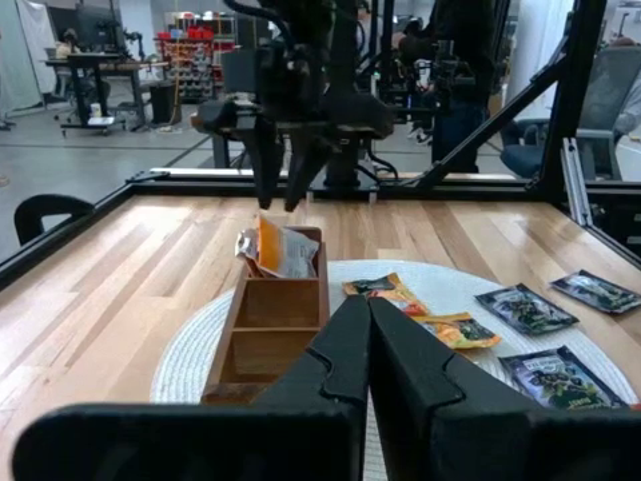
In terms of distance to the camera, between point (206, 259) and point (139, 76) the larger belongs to point (139, 76).
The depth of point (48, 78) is 14.3 ft.
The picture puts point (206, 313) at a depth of 1.4 ft.
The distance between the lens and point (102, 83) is 13.5 ft.
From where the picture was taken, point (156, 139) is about 13.4 ft away.
